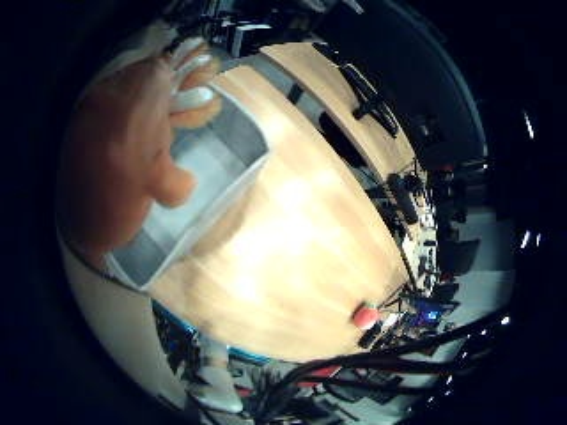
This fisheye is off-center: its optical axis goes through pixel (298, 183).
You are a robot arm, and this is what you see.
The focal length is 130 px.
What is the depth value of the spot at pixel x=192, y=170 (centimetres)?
26.4

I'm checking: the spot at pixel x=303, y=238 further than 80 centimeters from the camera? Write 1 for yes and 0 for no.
0

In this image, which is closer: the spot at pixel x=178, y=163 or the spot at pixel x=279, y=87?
spot at pixel x=178, y=163

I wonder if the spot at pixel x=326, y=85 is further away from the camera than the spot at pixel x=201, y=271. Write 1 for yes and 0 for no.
1

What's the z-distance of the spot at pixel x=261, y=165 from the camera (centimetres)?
23.0

